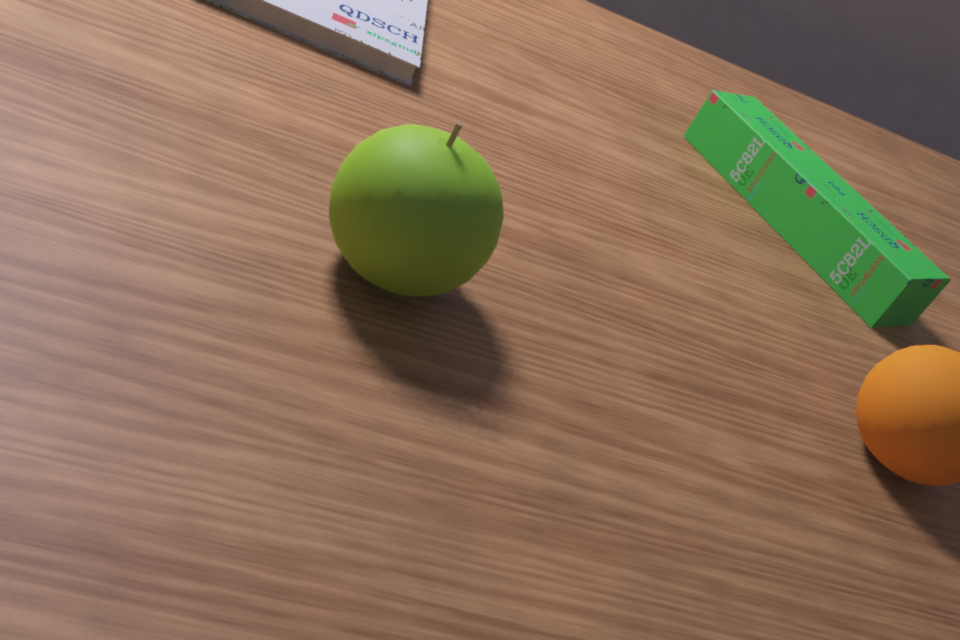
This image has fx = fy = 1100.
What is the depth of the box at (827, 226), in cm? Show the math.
Actual size ≈ 18.8 cm
Opposite edges: (701, 108), (921, 313)
Size in pixels = √((921 - 701)² + (313 - 108)²) = 301 px
Depth = focal length · actual size / size in pixels = 1100 · 18.8 / 301 = 68.7 cm
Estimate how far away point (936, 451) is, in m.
0.474
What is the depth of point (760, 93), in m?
0.868
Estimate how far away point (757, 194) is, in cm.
67.6
